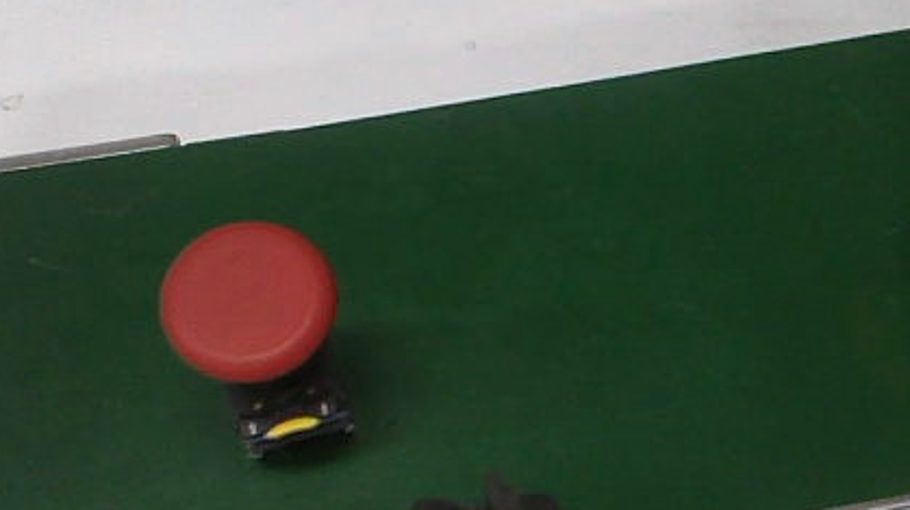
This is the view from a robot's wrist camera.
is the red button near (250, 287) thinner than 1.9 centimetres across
No
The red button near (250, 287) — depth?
25.3 centimetres
